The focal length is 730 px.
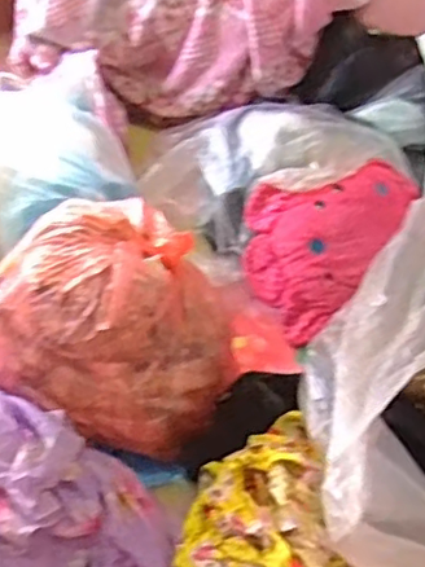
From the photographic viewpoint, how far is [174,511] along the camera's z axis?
0.799m

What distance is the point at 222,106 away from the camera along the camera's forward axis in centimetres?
139.6

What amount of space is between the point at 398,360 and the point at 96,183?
0.566 metres

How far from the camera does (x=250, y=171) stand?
112.7 cm

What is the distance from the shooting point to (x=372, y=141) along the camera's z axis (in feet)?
4.038

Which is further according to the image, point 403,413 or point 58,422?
point 58,422

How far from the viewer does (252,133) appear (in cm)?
116.0

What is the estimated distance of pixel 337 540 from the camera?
0.433 meters

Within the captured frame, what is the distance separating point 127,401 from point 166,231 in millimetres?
231

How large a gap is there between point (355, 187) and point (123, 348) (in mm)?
500

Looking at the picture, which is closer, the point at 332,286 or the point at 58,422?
the point at 58,422

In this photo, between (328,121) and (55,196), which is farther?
(328,121)

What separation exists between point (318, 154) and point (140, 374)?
1.759ft

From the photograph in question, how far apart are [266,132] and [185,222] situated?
0.625ft

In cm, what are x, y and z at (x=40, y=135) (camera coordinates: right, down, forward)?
(-26.4, -22.9, 111.5)

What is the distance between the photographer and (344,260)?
3.433 feet

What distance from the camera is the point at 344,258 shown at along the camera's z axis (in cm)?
105.4

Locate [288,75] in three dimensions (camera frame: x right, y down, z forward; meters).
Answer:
(0.134, -0.372, 1.330)

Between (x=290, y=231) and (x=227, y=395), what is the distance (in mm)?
285

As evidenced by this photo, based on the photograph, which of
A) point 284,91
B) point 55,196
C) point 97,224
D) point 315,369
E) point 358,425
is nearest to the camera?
point 358,425

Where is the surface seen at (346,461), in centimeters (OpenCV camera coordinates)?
(8.4, 11.2, 46.8)

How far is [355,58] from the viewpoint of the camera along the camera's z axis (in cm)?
128.5

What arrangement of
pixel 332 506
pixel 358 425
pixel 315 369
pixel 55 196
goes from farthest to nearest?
pixel 55 196, pixel 315 369, pixel 358 425, pixel 332 506
